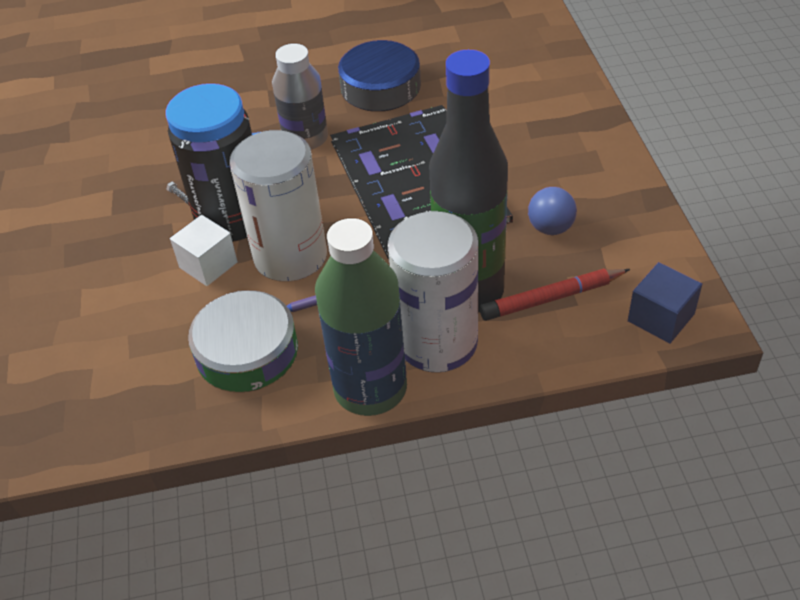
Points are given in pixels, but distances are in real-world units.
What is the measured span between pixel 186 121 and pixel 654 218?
42.1cm

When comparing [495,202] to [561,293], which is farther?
[561,293]

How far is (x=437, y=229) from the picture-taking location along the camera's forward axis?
0.724 m

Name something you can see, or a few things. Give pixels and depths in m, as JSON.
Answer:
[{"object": "can", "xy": [379, 75], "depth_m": 0.999}, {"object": "jar", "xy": [209, 151], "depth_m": 0.814}]

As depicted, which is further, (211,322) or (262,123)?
(262,123)

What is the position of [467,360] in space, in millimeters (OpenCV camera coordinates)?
(54, 49, 788)

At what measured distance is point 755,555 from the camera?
1.477m

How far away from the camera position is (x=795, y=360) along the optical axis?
171.1 cm

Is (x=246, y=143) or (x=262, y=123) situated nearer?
(x=246, y=143)

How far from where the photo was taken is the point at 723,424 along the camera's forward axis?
1633 mm

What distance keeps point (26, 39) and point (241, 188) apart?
516 millimetres

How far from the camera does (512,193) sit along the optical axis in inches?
36.34

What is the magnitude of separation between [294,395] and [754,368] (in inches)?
14.74

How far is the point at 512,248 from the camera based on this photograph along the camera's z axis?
2.873 ft

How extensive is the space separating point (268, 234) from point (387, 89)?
0.255 m

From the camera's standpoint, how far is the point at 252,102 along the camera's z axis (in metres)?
1.040

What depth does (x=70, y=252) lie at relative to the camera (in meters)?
0.905

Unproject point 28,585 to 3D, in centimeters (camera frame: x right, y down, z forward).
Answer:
(-57.3, 44.1, 151.4)
